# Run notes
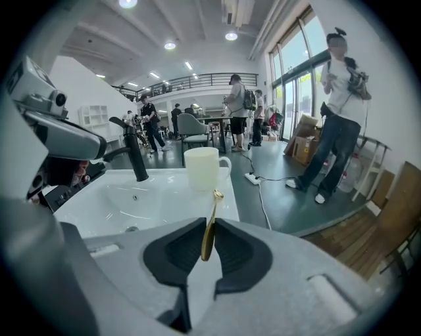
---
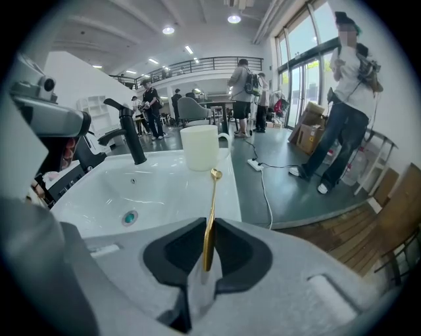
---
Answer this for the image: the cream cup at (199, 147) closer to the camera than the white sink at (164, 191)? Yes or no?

yes

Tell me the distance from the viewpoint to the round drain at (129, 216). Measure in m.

0.24

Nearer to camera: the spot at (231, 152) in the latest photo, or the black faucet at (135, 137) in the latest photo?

black faucet at (135, 137) in the latest photo

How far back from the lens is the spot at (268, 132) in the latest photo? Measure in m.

2.55

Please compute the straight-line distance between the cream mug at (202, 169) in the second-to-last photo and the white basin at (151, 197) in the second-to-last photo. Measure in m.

0.19

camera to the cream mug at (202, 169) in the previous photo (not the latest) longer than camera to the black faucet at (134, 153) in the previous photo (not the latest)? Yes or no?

no

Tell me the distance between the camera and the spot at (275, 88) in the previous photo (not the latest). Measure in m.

3.25

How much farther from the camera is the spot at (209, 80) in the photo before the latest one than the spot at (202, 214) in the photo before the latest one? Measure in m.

4.25

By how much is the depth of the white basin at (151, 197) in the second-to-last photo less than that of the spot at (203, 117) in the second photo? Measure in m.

0.90

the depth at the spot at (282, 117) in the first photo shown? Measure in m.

3.03

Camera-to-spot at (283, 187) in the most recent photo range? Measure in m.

0.78

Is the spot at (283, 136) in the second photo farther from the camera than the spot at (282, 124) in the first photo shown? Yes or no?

no

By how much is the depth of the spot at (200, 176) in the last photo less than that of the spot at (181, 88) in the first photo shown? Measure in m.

4.41

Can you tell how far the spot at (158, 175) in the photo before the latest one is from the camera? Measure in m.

0.33

